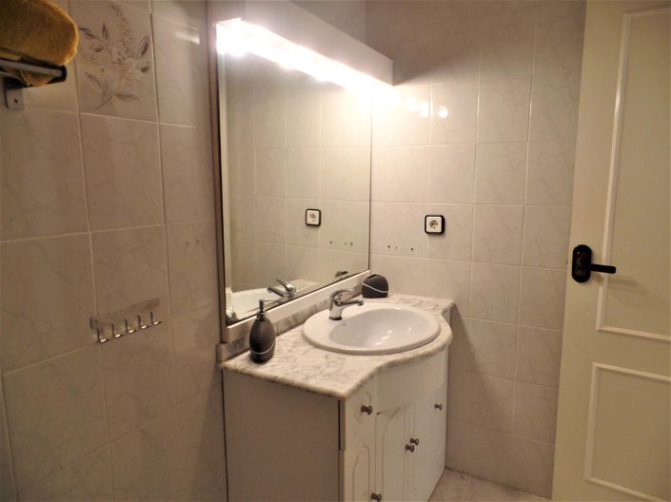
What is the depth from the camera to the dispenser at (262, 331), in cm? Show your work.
Edge pixels: (262, 299), (262, 363)
Real size across the view ≈ 19.5 cm
Apparent size = 363 - 299 = 64 px
Focal length ≈ 450 px
Depth = focal length × real size / apparent size = 450 × 19.5 / 64 = 137.1 cm
